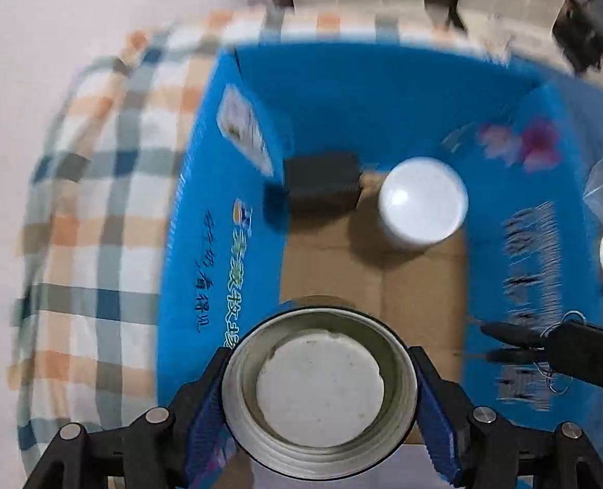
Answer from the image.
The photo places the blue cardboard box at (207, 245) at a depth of 0.188m.
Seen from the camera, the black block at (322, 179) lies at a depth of 0.217m.
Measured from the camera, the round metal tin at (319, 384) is 0.091m away.
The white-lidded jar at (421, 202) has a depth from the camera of 0.225m.
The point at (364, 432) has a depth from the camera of 0.087m.
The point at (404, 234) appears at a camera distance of 0.224m.
